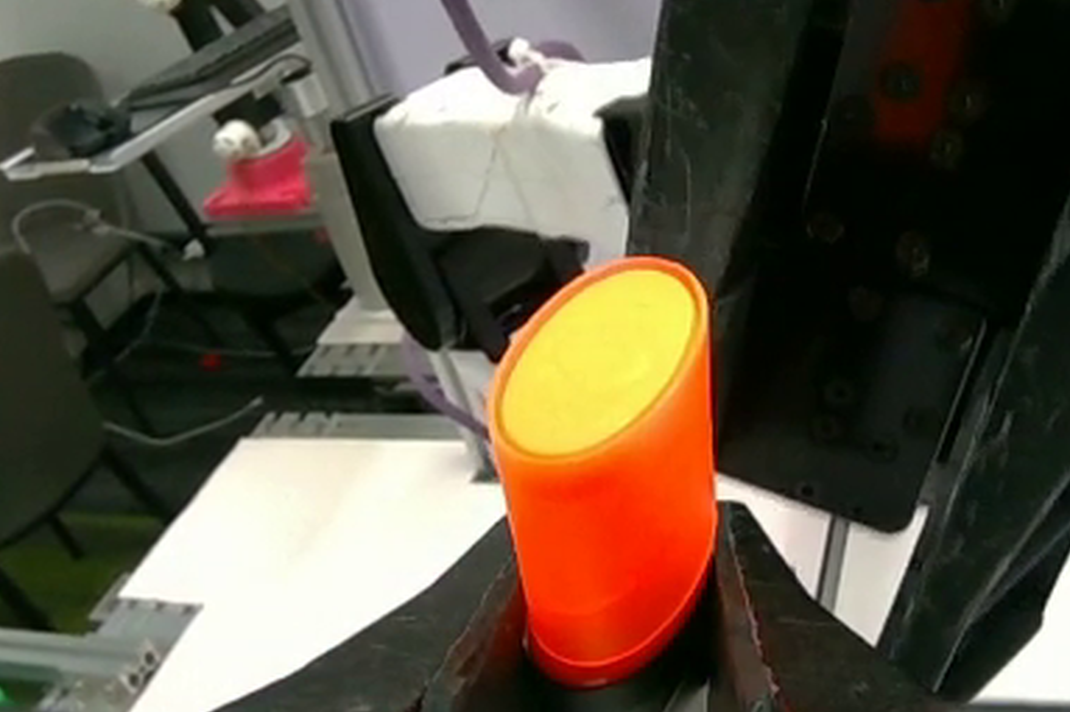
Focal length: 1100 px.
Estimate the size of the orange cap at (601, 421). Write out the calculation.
Physical size ≈ 3.9 cm
Endpoints: (595, 271), (612, 681)
Size in pixels = √((612 − 595)² + (681 − 271)²) = 410 px
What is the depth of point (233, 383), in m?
2.62
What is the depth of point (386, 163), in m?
0.46
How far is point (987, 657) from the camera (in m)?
0.18
